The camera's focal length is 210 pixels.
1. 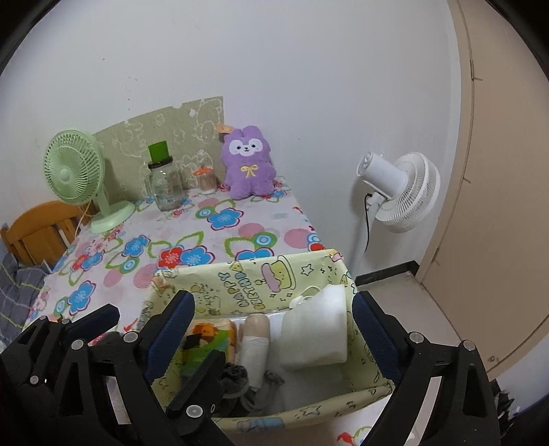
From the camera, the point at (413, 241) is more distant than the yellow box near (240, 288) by eight hundred twenty-six millimetres.
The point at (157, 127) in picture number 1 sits five hundred twenty-four millimetres from the camera.
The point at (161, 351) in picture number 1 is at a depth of sixty-seven millimetres.
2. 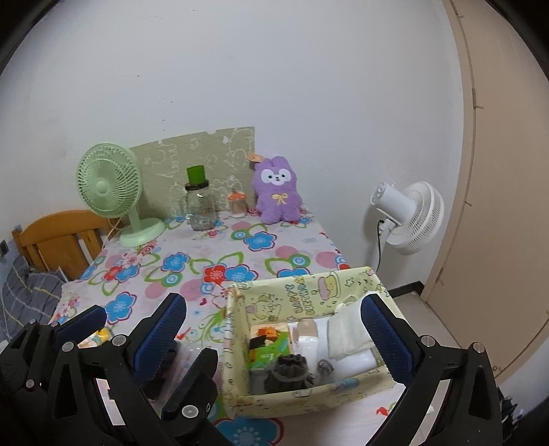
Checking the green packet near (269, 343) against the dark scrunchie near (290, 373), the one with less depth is the dark scrunchie.
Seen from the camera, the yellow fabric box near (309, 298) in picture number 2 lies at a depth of two hundred eighty-one millimetres.
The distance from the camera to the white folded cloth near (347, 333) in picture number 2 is two hundred thirty-five millimetres.
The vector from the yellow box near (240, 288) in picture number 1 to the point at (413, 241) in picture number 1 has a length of one thousand one hundred ninety-eight millimetres.
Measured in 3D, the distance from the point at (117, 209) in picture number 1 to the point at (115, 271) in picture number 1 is two hundred ninety-nine millimetres.
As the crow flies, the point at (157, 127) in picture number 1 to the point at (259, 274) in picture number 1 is five hundred ninety-four millimetres.
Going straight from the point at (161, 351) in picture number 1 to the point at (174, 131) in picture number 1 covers six hundred fifty-five millimetres.
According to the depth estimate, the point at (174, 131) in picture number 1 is five hundred forty-six millimetres from the camera.
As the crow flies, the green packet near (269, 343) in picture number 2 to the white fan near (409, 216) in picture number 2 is six hundred fifty-four millimetres.
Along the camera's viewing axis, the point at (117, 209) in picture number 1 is five hundred thirty-seven millimetres out.
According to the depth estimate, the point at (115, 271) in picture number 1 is three hundred forty-four millimetres from the camera.
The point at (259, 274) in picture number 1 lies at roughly two hundred fourteen millimetres from the camera.
